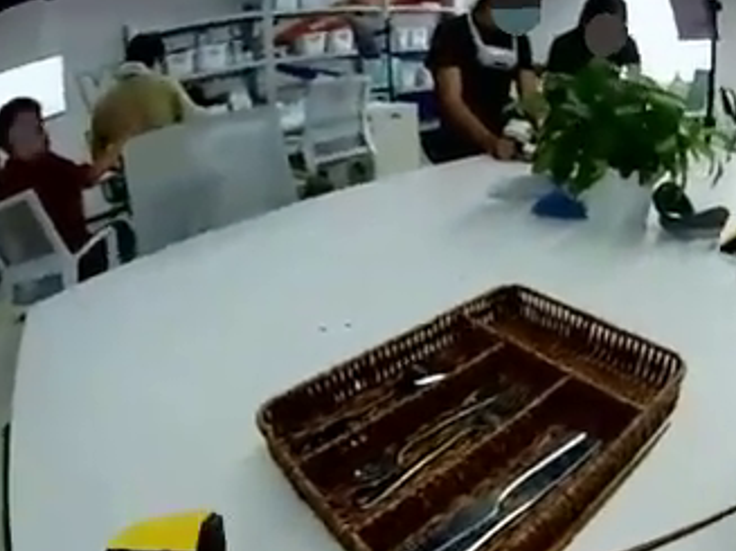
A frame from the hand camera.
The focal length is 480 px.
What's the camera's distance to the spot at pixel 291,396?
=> about 441 millimeters
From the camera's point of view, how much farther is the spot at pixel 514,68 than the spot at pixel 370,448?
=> about 1132 millimeters
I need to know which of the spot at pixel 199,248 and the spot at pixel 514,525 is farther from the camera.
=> the spot at pixel 199,248
